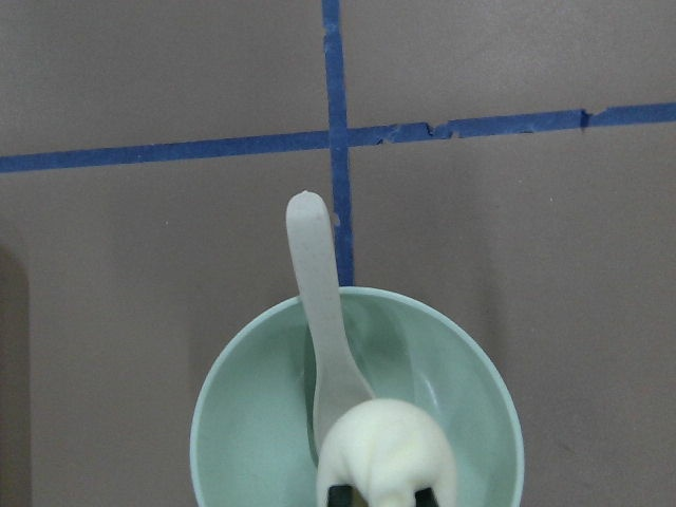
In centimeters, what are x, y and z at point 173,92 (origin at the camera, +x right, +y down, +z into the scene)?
(-9.3, -9.0, 27.5)

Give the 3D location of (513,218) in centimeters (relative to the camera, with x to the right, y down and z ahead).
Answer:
(8.9, -1.7, 24.9)

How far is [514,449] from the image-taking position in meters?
0.193

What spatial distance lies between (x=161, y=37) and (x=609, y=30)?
0.241m

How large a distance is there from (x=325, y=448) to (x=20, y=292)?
0.671 feet

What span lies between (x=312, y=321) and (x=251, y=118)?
0.125 meters

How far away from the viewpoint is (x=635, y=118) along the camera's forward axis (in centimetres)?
24.5

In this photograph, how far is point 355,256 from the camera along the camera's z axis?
258 mm

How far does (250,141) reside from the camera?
268 millimetres

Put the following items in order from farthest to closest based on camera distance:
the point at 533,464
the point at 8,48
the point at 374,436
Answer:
the point at 8,48 > the point at 533,464 > the point at 374,436

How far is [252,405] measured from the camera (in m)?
0.233

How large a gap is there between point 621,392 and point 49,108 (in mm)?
347

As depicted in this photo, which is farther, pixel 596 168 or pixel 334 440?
pixel 596 168

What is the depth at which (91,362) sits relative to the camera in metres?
0.273

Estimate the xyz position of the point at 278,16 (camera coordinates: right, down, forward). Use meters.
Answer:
(-0.034, -0.130, 0.269)

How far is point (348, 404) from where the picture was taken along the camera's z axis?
0.238 m

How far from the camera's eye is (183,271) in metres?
0.269

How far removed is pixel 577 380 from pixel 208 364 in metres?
0.191

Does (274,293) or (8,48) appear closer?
(274,293)

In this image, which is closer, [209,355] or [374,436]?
[374,436]

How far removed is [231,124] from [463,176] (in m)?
0.129

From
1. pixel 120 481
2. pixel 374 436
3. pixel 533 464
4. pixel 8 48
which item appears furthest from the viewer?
pixel 8 48

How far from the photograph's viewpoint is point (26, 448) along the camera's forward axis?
0.276 m
